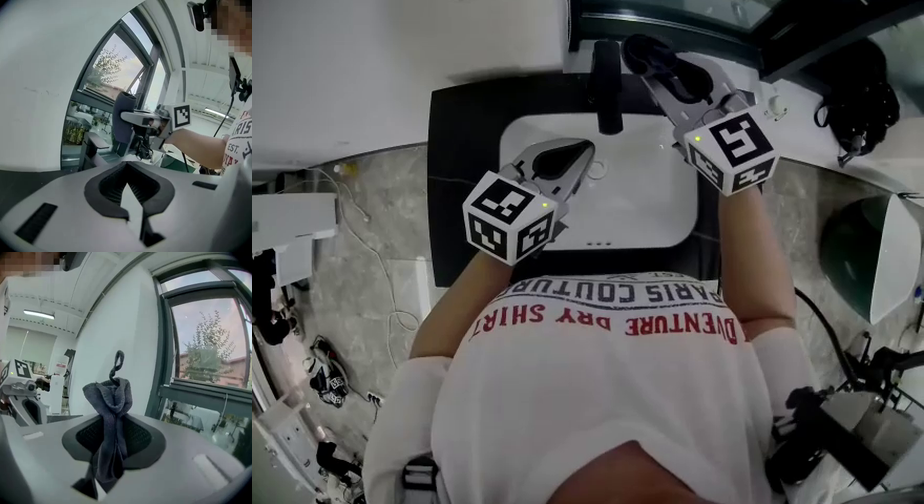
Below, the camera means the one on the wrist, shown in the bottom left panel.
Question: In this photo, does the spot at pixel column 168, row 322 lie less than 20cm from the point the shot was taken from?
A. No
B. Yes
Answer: A

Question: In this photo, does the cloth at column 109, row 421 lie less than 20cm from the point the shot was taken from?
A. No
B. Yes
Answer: B

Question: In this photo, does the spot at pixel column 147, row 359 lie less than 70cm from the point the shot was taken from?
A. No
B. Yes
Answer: B

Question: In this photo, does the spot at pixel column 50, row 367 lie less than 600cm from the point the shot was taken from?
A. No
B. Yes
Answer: B

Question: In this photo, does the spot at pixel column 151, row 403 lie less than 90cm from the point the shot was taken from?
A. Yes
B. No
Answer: A

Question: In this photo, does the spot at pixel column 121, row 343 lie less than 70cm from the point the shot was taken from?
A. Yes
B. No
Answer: A

